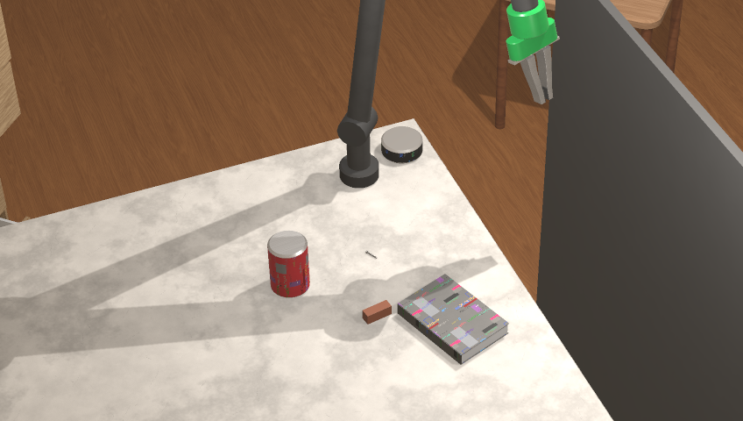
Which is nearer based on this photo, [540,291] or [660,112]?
[660,112]

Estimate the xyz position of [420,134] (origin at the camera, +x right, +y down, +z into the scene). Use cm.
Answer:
(9.9, -15.5, 342.7)

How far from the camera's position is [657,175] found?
3233 mm

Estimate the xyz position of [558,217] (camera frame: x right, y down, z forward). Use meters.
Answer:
(0.422, 0.015, 3.781)

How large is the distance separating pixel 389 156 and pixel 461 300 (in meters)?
0.45

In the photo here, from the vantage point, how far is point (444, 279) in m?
3.12

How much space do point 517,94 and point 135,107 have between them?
1.08 metres

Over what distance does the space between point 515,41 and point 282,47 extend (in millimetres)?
2043

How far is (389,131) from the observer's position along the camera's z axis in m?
3.44

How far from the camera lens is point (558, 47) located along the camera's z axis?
352.8 cm

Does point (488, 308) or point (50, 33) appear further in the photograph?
point (50, 33)

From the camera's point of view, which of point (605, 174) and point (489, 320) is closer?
point (489, 320)

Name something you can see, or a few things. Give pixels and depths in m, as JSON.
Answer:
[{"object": "can", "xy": [288, 263], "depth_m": 3.067}]

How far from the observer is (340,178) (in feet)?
11.07

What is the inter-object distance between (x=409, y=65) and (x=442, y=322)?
1935 millimetres

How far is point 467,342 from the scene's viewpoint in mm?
3001

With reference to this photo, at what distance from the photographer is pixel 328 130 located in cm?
465.7

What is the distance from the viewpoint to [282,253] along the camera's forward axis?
3062 millimetres
